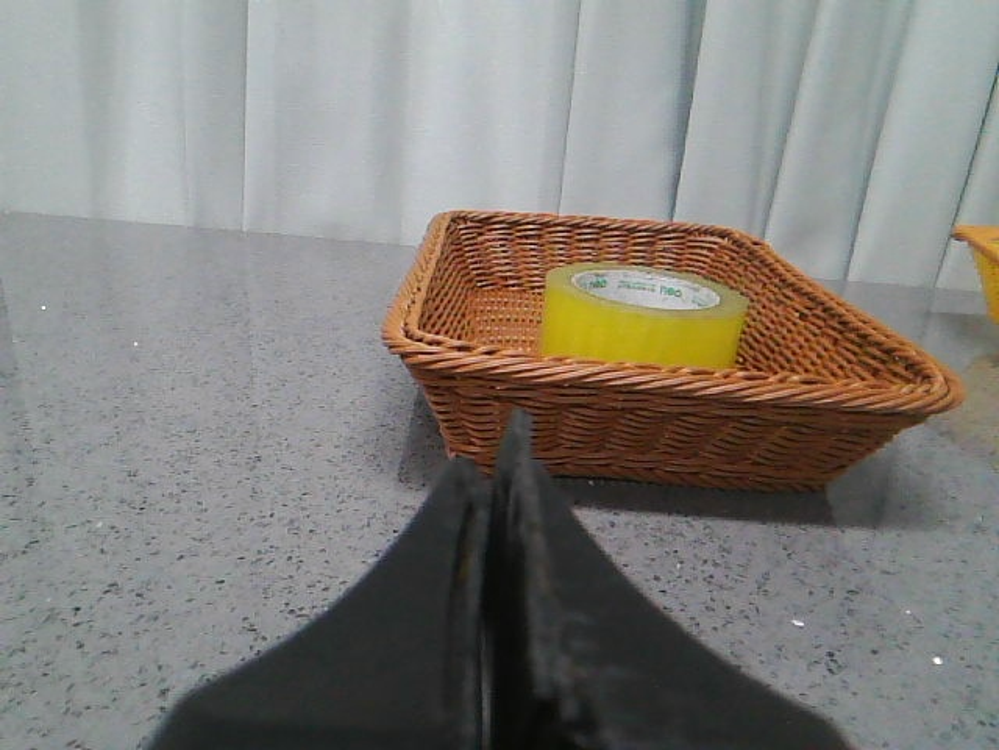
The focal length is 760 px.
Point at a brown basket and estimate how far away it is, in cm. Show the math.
Location: (656, 413)
Edges: (382, 334), (949, 372)
Span in the image = √((949 − 382)² + (372 − 334)²) = 568 px
Real span ≈ 23.9 cm
Depth = focal length × real span ÷ span in the image = 760 × 23.9 ÷ 568 = 32.0 cm
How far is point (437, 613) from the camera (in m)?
0.08
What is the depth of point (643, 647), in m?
0.07
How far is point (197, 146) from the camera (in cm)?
75.1
